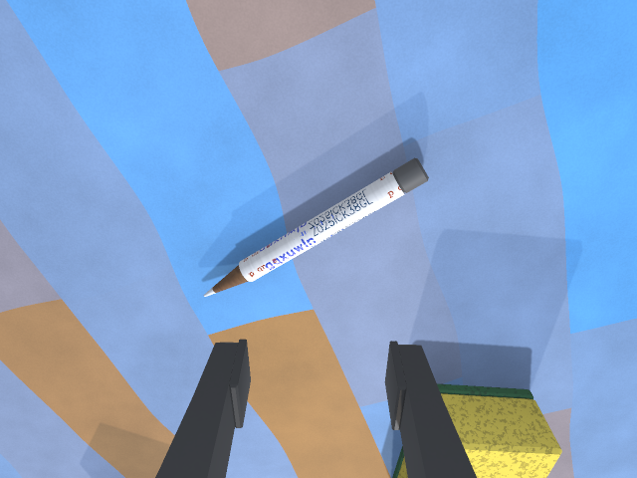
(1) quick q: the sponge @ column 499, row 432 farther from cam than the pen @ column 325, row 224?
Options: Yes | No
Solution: Yes
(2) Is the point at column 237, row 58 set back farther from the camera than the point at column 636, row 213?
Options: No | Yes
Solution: No
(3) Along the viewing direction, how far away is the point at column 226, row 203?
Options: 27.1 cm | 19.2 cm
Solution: 19.2 cm
